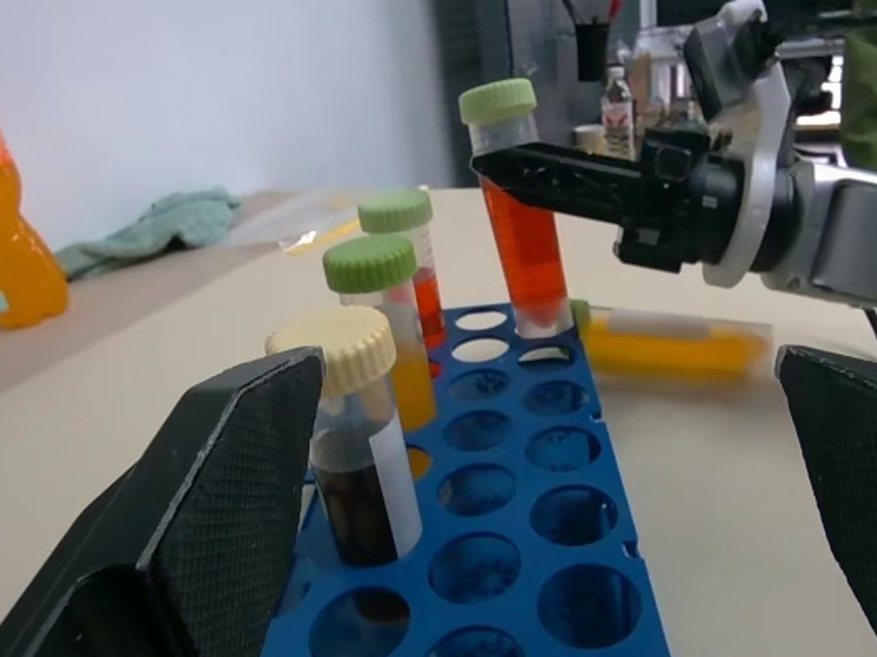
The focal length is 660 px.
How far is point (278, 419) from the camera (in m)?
0.085
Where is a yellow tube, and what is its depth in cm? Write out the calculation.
Position in the image: (664, 350)
Edges: (665, 380), (673, 315)
Span in pixels = sqrt((673 - 665)**2 + (380 - 315)**2) = 65 px
True span ~ 3.5 cm
Distance = focal length * true span / span in pixels = 660 * 3.5 / 65 = 35.5 cm
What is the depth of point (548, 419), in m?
0.252
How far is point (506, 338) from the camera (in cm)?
32.0
